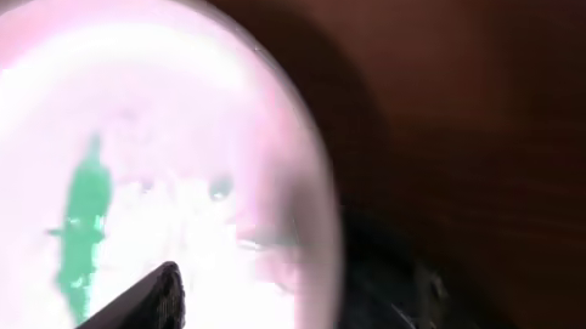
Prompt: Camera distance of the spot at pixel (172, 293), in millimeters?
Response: About 88 mm.

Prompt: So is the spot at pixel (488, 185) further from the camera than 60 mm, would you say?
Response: Yep.

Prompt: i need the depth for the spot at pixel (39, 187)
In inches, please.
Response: Maybe 6.5 in.

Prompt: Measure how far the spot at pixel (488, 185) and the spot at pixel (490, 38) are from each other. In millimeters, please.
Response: About 64 mm apart.

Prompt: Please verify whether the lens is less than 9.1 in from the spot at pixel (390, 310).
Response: Yep.

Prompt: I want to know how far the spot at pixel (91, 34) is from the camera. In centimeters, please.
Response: Roughly 15.2 cm from the viewpoint.

